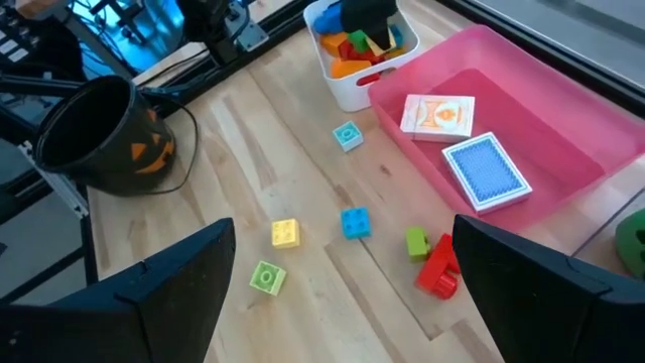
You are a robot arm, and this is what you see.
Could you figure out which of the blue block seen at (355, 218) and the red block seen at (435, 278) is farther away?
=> The blue block
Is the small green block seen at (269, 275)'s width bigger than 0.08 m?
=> No
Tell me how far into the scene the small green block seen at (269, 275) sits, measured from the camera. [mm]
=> 403 mm
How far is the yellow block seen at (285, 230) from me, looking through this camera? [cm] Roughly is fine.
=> 43 cm
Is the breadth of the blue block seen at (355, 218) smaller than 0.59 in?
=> No
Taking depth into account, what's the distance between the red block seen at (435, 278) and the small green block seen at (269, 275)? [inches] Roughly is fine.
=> 8 in
